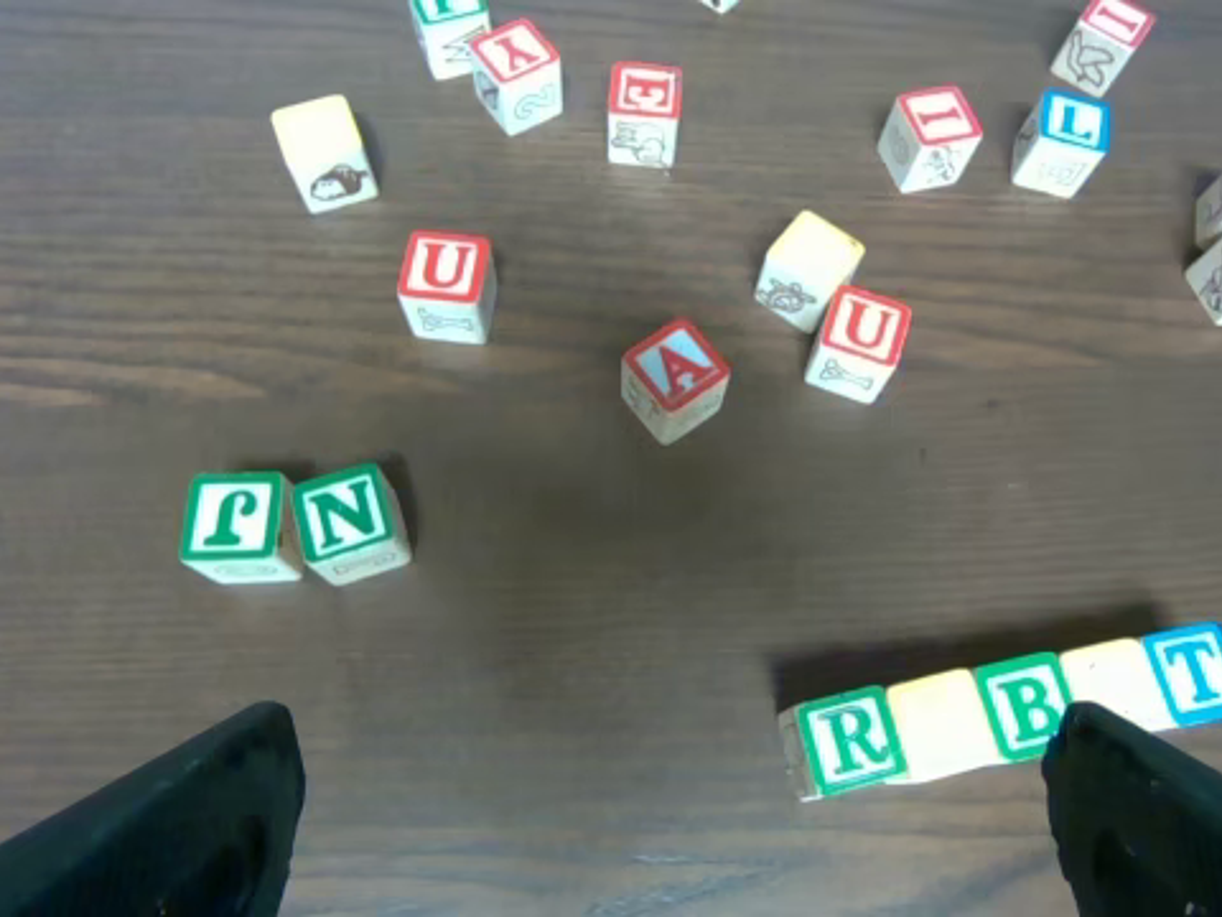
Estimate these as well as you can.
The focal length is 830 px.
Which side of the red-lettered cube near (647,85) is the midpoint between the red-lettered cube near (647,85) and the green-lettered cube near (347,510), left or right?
left

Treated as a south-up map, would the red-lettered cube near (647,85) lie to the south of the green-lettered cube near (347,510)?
yes

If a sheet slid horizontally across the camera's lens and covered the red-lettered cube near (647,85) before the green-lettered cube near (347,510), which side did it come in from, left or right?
right

